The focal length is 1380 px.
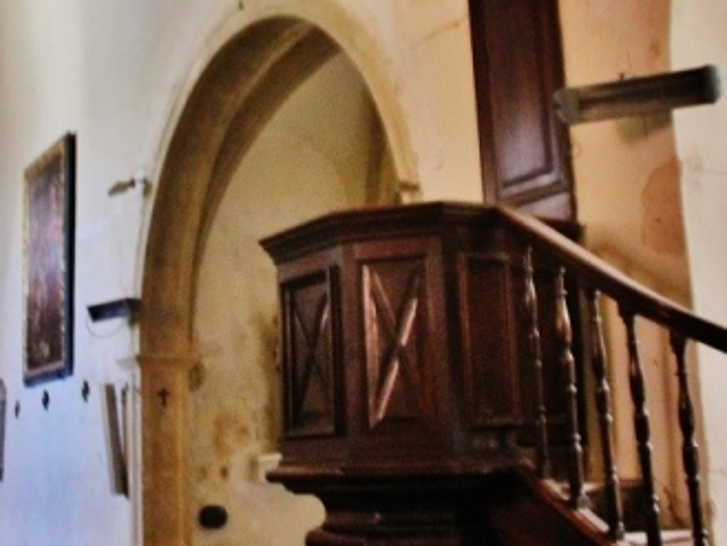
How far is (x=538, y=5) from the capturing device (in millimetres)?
4430

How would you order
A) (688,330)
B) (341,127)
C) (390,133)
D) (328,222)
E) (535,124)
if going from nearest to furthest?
1. (688,330)
2. (328,222)
3. (535,124)
4. (390,133)
5. (341,127)

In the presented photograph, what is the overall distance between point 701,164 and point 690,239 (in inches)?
9.4

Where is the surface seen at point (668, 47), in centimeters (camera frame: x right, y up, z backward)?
(88, 65, -403)

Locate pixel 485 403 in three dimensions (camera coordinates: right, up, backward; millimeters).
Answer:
(304, -327, -3508)

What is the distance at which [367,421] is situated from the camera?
3.54 m

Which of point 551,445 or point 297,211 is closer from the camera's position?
point 551,445

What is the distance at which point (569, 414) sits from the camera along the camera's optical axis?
338 cm

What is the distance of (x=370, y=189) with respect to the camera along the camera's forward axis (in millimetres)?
8502

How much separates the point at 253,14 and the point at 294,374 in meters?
3.13

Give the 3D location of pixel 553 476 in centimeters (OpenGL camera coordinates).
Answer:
(51, -55, -377)

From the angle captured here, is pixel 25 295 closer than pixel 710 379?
No

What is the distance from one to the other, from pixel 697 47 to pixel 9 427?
7.08 m

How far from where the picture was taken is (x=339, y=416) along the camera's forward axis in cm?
363

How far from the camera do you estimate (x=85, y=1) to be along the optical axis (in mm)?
8717

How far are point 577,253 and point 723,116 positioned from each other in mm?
1045

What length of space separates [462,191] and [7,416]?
6145mm

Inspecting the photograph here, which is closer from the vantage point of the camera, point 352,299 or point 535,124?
point 352,299

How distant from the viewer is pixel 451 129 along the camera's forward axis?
16.2ft

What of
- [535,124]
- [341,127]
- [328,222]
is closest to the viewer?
[328,222]

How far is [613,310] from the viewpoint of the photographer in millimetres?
4175

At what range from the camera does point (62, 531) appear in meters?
8.77

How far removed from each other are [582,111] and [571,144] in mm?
221
